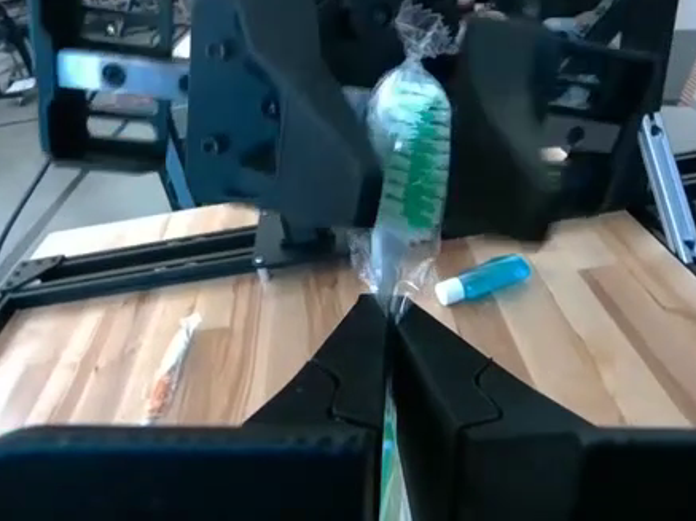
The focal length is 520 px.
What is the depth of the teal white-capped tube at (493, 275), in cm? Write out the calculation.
Actual size ≈ 9.8 cm
Endpoints: (436, 296), (527, 263)
Size in pixels = √((527 - 436)² + (296 - 263)²) = 97 px
Distance from the camera = focal length × actual size / size in pixels = 520 × 9.8 / 97 = 52.5 cm
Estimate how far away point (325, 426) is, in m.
0.06
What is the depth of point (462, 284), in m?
0.50
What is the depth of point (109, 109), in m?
0.15
